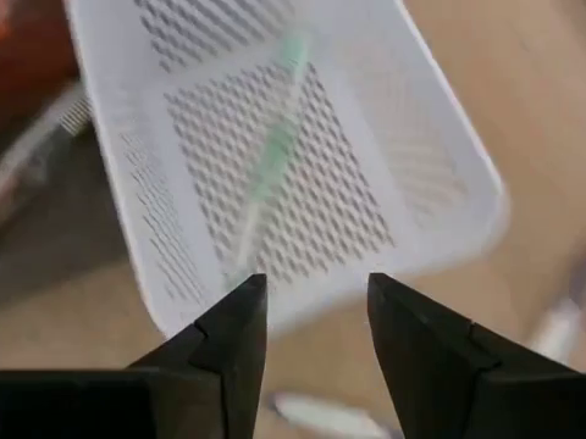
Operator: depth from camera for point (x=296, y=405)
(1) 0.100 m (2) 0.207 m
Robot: 2
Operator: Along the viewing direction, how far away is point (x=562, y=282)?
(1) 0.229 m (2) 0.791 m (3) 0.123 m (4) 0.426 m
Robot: 1
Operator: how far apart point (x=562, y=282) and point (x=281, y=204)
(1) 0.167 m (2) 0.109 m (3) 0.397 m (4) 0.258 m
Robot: 1
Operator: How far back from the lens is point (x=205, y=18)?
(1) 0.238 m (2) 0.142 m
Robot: 1
